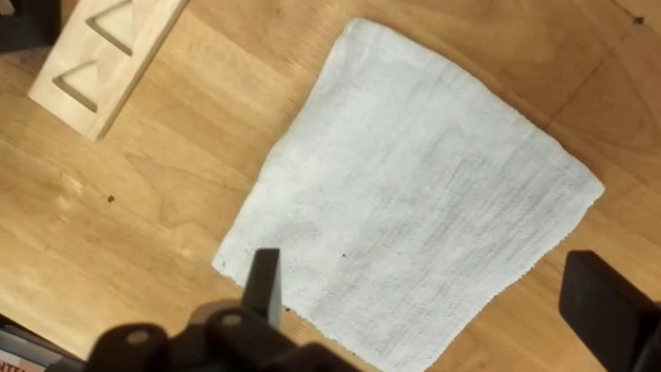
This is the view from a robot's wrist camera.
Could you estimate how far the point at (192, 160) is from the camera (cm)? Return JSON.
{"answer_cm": 38.3}

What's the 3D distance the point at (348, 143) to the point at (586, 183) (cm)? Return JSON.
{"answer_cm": 16.6}

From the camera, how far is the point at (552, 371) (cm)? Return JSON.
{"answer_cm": 42.3}

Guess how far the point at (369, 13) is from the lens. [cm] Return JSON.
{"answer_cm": 33.9}

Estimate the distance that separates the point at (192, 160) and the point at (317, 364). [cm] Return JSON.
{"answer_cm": 31.1}

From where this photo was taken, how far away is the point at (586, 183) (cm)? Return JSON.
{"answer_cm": 36.6}

